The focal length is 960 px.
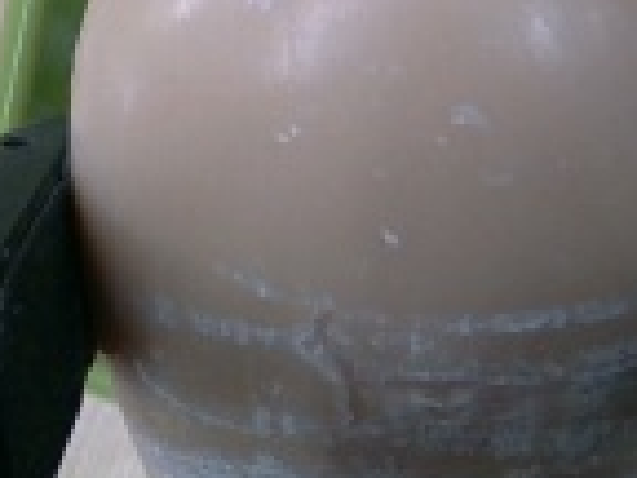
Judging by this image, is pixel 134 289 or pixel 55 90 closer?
pixel 134 289

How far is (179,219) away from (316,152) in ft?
0.04

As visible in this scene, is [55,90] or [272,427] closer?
[272,427]

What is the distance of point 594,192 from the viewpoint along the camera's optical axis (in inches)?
2.62

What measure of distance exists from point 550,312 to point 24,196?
4.1cm

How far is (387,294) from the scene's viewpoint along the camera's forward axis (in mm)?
66

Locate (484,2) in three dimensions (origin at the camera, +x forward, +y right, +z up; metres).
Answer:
(0.062, 0.011, 0.016)

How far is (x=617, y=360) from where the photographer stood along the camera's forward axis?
72mm

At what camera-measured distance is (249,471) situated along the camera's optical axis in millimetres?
76

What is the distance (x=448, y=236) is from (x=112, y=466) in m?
0.15

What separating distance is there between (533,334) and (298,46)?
0.03 meters

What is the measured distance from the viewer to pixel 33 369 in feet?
0.23

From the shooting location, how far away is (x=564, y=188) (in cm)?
6.6

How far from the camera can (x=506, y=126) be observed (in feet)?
0.21

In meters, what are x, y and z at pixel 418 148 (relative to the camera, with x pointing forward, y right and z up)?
(0.063, 0.007, 0.006)

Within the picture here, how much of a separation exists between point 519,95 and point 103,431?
150mm

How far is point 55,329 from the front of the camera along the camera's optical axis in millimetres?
76

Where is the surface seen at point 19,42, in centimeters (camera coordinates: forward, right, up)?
(13.8, -4.4, 2.9)

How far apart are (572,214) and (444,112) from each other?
0.038ft

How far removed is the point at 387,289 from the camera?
0.07 m
